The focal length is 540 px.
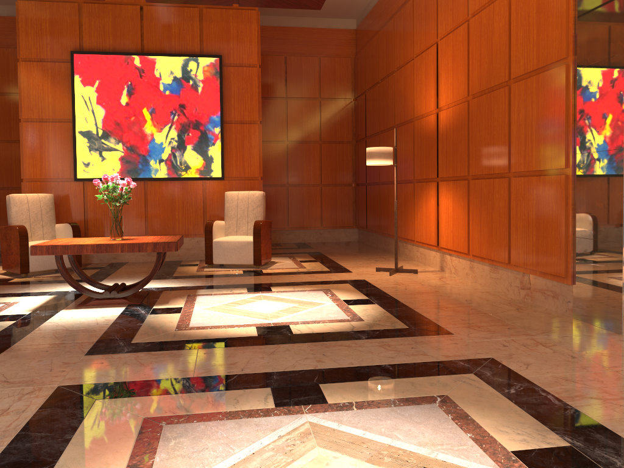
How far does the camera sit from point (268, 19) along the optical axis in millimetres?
9887

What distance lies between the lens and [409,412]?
7.53 feet

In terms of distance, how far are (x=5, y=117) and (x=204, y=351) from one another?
25.9ft

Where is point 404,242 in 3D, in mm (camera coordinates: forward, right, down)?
(7650, 1308, 423)

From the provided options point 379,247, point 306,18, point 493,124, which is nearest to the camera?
point 493,124

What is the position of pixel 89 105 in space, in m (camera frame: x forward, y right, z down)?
(7.27, -2.99, -1.44)

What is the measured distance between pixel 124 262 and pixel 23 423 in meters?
5.47

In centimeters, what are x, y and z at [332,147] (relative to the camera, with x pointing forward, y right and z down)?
(1011, 38, -122)

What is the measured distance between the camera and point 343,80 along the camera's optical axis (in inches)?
398

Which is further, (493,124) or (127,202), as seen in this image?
(127,202)

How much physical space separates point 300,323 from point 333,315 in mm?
354

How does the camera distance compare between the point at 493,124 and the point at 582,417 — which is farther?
the point at 493,124

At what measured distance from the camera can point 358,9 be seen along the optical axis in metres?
9.59

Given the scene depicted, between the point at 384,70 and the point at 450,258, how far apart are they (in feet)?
11.5

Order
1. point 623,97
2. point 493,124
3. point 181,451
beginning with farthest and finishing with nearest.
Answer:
point 493,124
point 623,97
point 181,451

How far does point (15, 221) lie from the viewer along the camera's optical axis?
21.5 feet

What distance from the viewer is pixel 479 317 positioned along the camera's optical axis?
13.1ft

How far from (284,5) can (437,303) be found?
4280 millimetres

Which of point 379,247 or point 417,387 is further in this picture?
point 379,247

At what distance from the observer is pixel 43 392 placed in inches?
101

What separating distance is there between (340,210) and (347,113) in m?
1.83

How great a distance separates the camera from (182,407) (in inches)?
93.6

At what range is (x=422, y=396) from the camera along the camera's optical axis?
248cm
